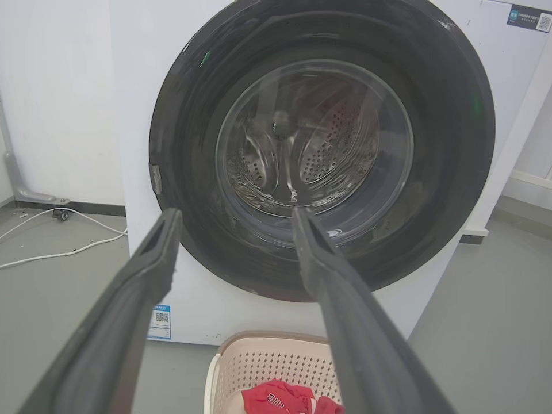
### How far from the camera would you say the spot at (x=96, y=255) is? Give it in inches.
35.6

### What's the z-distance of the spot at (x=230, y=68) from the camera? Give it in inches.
14.4

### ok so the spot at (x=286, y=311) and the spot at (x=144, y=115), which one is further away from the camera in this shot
spot at (x=286, y=311)

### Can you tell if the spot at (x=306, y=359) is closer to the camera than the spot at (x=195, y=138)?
No.

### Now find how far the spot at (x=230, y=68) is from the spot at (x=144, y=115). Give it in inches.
5.8

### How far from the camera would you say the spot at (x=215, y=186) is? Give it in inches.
18.4

